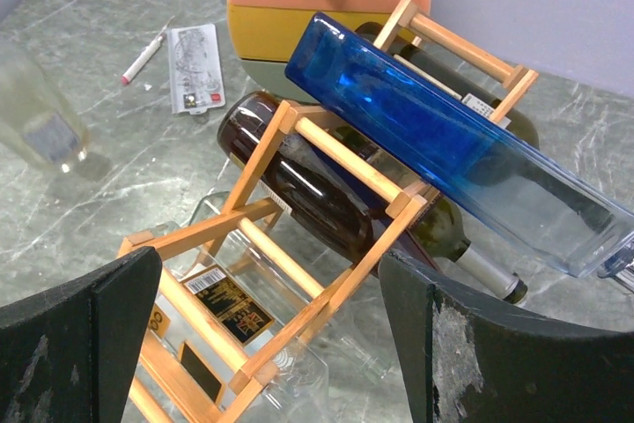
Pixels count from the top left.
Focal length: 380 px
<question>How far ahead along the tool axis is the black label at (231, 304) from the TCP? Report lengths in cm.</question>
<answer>Approx. 5.5 cm</answer>
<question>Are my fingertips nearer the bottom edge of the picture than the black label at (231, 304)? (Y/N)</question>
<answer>N</answer>
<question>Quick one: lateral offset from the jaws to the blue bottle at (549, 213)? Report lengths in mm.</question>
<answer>Right: 184 mm</answer>
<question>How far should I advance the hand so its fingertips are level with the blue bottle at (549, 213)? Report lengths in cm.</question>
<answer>Approx. 8.1 cm</answer>
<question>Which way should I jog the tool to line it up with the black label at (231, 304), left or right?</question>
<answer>Left</answer>
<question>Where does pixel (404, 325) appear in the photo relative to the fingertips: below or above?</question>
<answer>Below</answer>
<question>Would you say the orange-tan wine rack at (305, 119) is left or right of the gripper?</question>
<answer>Right</answer>
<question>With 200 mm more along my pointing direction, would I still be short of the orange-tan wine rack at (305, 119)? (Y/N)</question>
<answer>N</answer>
